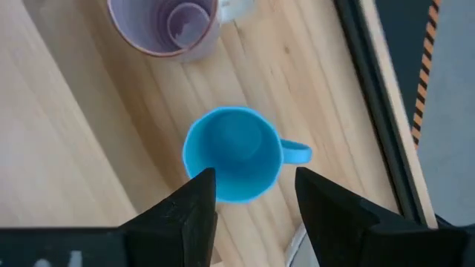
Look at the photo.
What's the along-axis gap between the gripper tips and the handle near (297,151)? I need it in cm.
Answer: 11 cm
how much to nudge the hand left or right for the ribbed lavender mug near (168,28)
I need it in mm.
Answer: Left 87 mm
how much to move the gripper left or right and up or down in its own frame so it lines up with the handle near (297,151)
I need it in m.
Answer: Right 0.05 m, down 0.04 m
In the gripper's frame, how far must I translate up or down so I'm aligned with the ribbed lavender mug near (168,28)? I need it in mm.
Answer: Up 72 mm
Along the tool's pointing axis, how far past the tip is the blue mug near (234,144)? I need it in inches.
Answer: 7 in
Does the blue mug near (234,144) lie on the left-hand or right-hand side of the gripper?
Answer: Left
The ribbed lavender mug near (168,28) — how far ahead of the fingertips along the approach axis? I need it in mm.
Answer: 204 mm
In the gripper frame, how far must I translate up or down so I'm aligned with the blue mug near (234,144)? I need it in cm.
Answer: Down 6 cm
